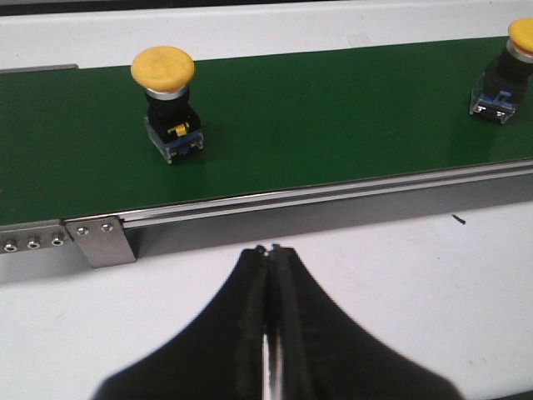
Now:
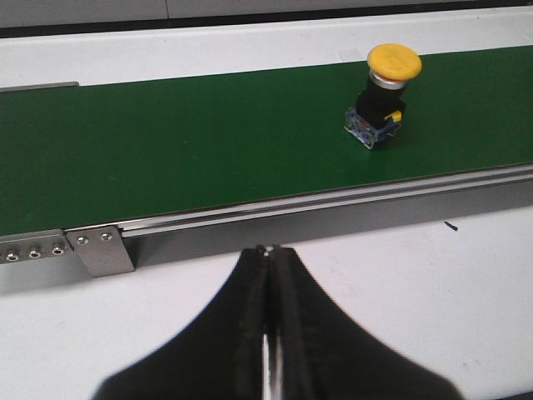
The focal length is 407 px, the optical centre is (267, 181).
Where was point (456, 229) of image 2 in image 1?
[464, 223]
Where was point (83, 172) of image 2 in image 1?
[83, 160]
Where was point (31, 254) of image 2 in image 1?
[29, 245]
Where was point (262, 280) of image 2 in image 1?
on the gripper
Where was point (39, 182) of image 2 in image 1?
[37, 170]
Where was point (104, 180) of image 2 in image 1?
[104, 169]
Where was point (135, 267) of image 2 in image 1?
[136, 257]
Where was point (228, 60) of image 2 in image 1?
[232, 43]
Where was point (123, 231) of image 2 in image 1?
[124, 221]
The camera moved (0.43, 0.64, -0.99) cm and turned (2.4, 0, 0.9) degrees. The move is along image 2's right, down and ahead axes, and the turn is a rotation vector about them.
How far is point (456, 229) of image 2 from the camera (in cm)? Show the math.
In image 1: (464, 223)
Lens distortion: small
Corrected for the turn = (464, 223) rotated by (-2.4, 0, -0.9) degrees = (466, 237)
Parallax in x = 466 - 456 = 10 px
Pixels from centre = 466 - 267 = 199 px
Depth = (focal length * move right - pixels from centre * move ahead) / parallax = (407 * 0.43 - 199 * (-0.99)) / 10 = (175.01 - (-197.01)) / 10 = 372.02 / 10 = 37.2 cm
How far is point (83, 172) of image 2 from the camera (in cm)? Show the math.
In image 1: (83, 160)
Lens distortion: small
Corrected for the turn = (83, 160) rotated by (-2.4, 0, -0.9) degrees = (83, 180)
Parallax in y = 180 - 172 = 8 px, too small to triangulate
Depth by eye: about 30.8 cm
